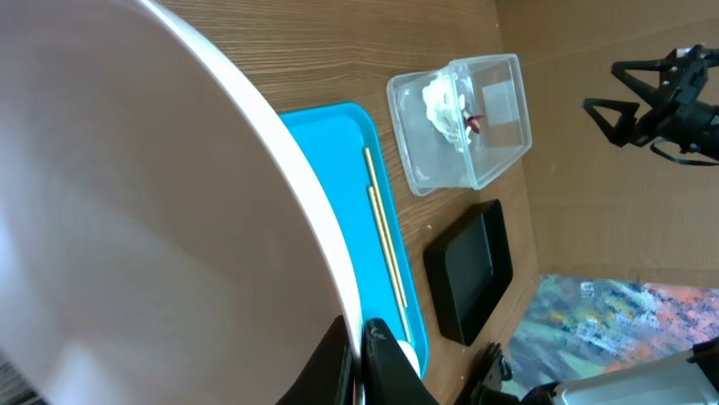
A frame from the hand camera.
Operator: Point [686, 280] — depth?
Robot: Approximately 89.0 cm
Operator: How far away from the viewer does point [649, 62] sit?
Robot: Approximately 46.4 cm
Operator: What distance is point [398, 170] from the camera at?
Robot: Approximately 55.6 cm
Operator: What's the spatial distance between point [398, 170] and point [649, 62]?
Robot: Approximately 35.3 cm
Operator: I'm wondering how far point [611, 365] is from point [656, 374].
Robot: Approximately 71.9 cm
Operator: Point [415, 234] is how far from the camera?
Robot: Approximately 58.1 cm
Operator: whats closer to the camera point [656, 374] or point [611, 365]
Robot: Point [656, 374]
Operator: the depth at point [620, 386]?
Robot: Approximately 50.1 cm
